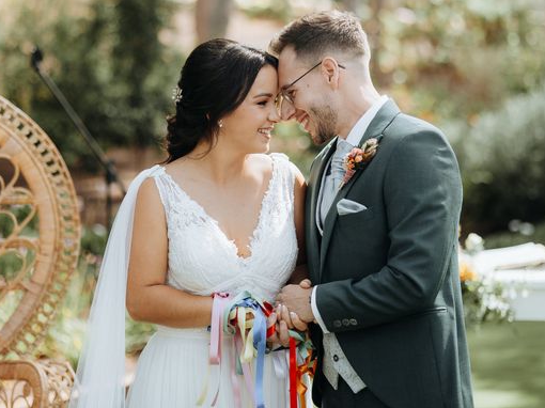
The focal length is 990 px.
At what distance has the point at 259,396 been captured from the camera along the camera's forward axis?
2953 mm

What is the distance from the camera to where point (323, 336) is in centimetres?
294

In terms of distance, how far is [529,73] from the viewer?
42.4 ft

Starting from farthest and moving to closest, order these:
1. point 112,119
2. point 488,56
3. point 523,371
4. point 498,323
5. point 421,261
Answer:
point 488,56
point 112,119
point 523,371
point 498,323
point 421,261

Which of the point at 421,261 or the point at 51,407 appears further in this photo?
the point at 51,407

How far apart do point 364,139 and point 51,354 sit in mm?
2893

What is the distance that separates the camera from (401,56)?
14.8 meters

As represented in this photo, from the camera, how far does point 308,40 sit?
2.87 meters

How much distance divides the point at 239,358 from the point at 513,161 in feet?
23.2

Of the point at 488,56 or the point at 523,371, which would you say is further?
the point at 488,56

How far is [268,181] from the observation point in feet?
10.6

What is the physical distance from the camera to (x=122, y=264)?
308 cm

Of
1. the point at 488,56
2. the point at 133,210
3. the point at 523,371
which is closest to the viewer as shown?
the point at 133,210

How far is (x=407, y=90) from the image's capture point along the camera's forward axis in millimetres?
13912

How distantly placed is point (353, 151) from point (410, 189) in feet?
0.76

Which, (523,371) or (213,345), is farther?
(523,371)

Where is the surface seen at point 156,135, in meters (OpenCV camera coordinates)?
(-1.22, -0.72, 10.41)

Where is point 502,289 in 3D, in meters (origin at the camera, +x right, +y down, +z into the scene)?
(0.93, 0.35, 4.03)

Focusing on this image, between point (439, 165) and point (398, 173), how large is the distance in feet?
0.37

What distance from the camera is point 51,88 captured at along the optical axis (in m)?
5.30

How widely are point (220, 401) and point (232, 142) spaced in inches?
31.4

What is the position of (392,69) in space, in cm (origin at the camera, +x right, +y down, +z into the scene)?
(176, -196, 1456)

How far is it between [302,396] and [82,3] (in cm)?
957
